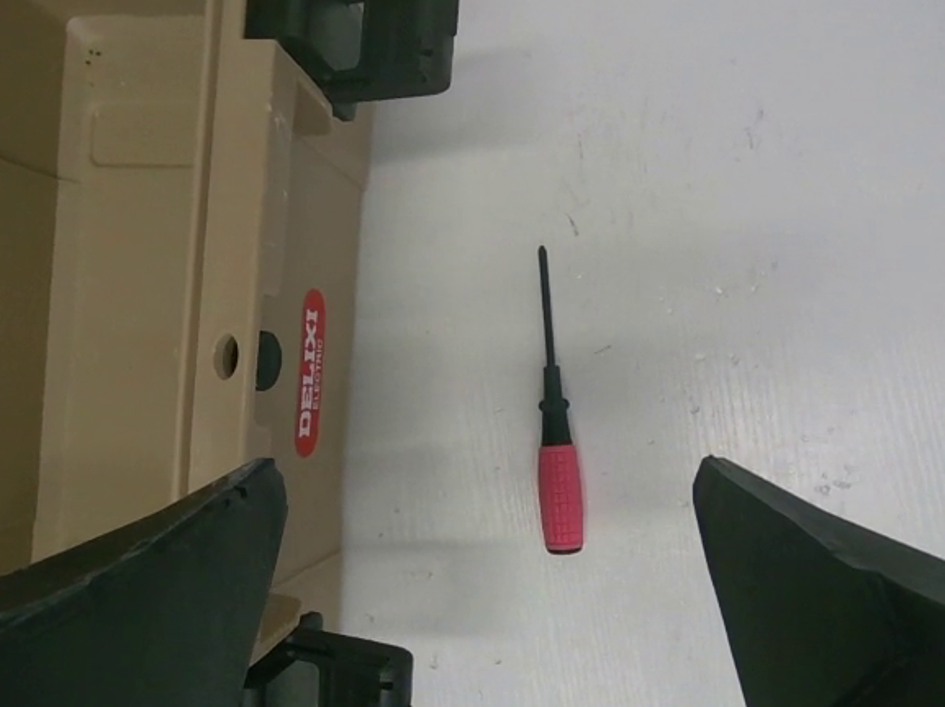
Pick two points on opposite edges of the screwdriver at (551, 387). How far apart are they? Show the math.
Physical size ≈ 16.2 cm
Opposite edges: (540, 248), (565, 554)
Apparent size = √((565 − 540)² + (554 − 248)²) = 307 px
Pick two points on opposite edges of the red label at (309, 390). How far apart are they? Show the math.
Physical size ≈ 7.9 cm
Opposite edges: (306, 457), (316, 290)
Apparent size = √((316 − 306)² + (457 − 290)²) = 167 px
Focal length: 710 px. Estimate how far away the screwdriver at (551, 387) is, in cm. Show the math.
Distance from the camera = focal length × physical size ÷ apparent size = 710 × 16.2 ÷ 307 = 37.5 cm
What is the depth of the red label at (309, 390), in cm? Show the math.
Distance from the camera = focal length × physical size ÷ apparent size = 710 × 7.9 ÷ 167 = 33.6 cm
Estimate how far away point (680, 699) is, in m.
0.367
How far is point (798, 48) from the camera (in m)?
0.362
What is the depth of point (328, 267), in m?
0.350
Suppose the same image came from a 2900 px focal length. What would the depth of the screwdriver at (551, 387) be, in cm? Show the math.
Distance from the camera = focal length × physical size ÷ apparent size = 2900 × 16.2 ÷ 307 = 153.0 cm
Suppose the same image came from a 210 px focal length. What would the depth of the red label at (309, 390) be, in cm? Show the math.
Distance from the camera = focal length × physical size ÷ apparent size = 210 × 7.9 ÷ 167 = 9.9 cm
